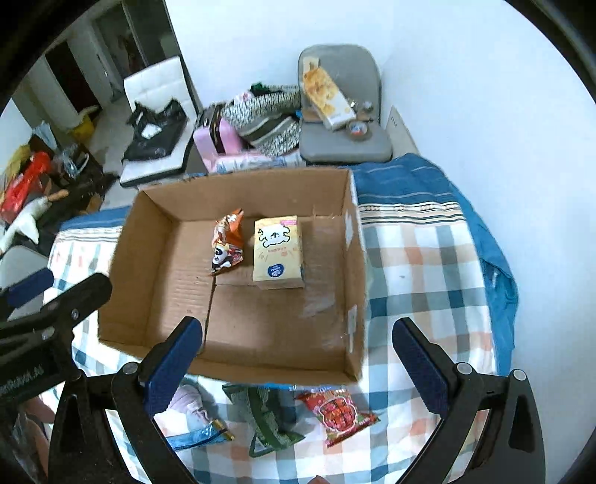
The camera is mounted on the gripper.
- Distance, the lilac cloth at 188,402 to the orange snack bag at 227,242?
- Best guess: 10 inches.
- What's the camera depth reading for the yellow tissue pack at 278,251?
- It's about 11 inches away.
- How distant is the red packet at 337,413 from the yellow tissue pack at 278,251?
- Best guess: 9 inches.
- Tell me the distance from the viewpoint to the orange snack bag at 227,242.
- Looks like 13 inches.
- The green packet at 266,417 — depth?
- 9 inches or so.
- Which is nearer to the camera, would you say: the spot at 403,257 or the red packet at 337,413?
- The red packet at 337,413, by the look of it.
